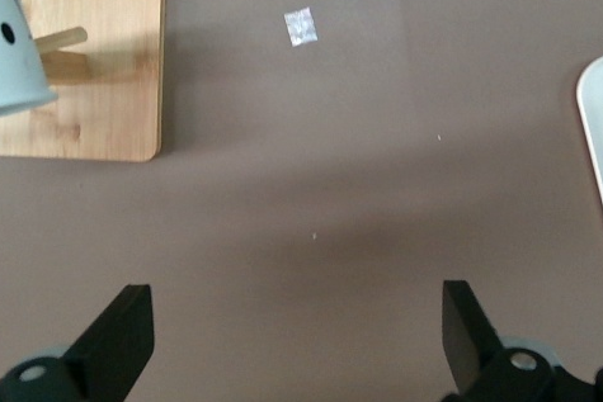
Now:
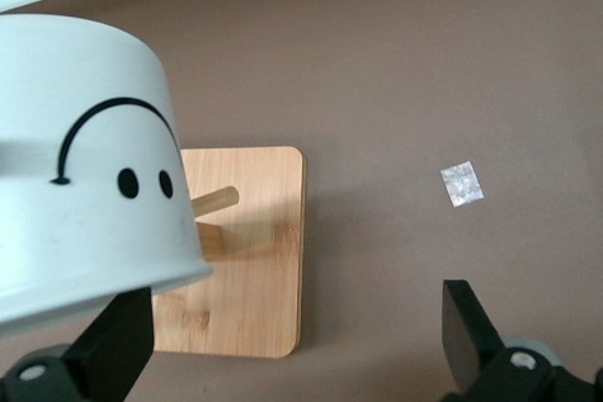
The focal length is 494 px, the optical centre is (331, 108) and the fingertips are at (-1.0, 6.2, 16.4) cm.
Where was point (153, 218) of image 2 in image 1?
out of view
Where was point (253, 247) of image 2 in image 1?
[116, 73]
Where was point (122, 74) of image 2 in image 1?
out of view
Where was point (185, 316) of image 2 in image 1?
[58, 129]
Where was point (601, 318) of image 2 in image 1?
[392, 134]
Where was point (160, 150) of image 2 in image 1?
[0, 6]
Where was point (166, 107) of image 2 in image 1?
out of view
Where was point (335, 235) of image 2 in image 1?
[191, 64]
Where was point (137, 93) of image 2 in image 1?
out of view
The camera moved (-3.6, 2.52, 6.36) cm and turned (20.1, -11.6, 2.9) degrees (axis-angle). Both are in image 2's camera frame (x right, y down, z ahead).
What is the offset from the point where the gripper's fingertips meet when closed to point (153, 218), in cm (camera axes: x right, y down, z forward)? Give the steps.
In image 1: out of view, so can't triangulate
Depth by eye ≈ 14.2 cm
Right of the camera = (x - centre x) * depth / focal length = (153 - 331) * 14.2 / 494 = -5.1 cm
Down from the camera = (y - centre y) * depth / focal length = (218 - 108) * 14.2 / 494 = 3.2 cm
Offset = (right, down, depth) - fingertips = (-5.1, 3.2, 14.2) - (-1.0, 6.2, 16.4) = (-4.1, -3.0, -2.2) cm
Between the fingers? no
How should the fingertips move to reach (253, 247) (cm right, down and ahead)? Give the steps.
In image 1: (116, 73)
Lens distortion: small
Corrected for the turn = (116, 73) rotated by (-20.1, 11.6, -2.9) degrees = (224, 256)
Shift in x = 224 - 253 = -29 px
Pixels from centre = 224 - 331 = -107 px
Depth = (focal length * move right - pixels from centre * move ahead) / shift = (494 * (-3.6) - (-107) * 6.36) / (-29) = (-1778.4 - (-680.52)) / (-29) = -1097.88 / (-29) = 37.9 cm
Right of the camera = (x - centre x) * depth / focal length = (253 - 331) * 37.9 / 494 = -6.0 cm
Down from the camera = (y - centre y) * depth / focal length = (247 - 108) * 37.9 / 494 = 10.7 cm
Offset = (right, down, depth) - fingertips = (-6.0, 10.7, 37.9) - (-1.0, 6.2, 16.4) = (-5.0, 4.5, 21.5) cm
Between the fingers? no
